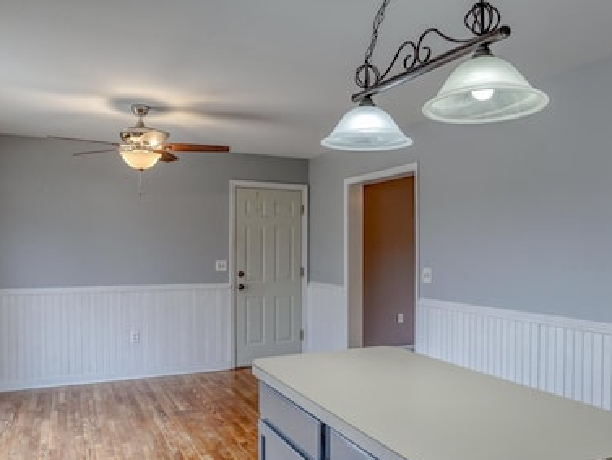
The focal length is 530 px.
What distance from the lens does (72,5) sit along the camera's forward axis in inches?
92.4

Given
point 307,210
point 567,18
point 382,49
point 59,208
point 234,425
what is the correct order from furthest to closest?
point 307,210
point 59,208
point 234,425
point 382,49
point 567,18

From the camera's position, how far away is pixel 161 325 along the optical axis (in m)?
5.49

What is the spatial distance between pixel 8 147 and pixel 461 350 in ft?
14.2

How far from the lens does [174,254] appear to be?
5567mm

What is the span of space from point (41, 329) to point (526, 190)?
4.41 meters

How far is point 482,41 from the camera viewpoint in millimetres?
1481

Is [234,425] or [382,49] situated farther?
[234,425]

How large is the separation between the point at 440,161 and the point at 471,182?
0.39m

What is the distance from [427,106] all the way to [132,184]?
13.8 feet

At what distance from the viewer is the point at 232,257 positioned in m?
5.77

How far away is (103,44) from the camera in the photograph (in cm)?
275

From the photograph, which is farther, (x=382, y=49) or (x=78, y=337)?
(x=78, y=337)

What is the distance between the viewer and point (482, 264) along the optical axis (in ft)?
11.7

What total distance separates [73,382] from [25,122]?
2.40 metres

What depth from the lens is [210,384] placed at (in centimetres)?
513

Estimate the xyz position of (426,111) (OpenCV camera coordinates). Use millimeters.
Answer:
(420, -408, 1827)

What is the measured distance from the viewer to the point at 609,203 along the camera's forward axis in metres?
2.72

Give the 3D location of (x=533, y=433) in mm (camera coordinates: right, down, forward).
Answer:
(578, 515, 1286)

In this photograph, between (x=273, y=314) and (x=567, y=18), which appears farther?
(x=273, y=314)

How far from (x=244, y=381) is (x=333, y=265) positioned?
1476 mm

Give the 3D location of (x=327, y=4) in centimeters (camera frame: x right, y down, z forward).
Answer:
(10, -95, 229)

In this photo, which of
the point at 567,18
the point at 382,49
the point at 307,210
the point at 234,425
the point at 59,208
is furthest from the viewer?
the point at 307,210
